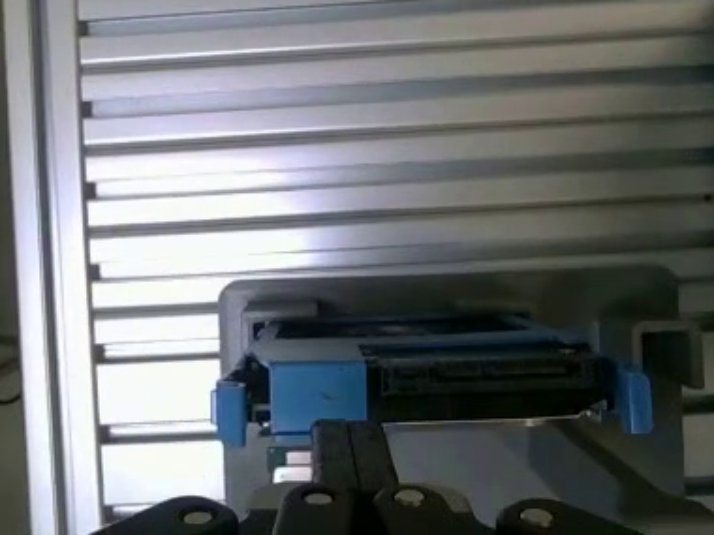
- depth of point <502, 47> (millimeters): 355
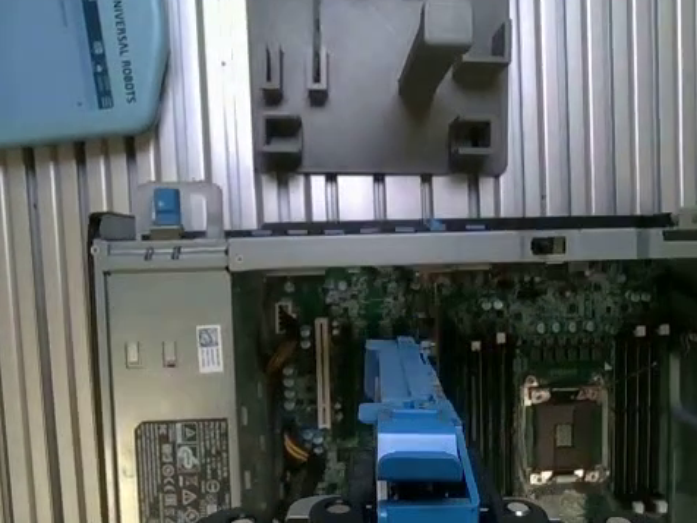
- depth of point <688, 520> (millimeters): 441
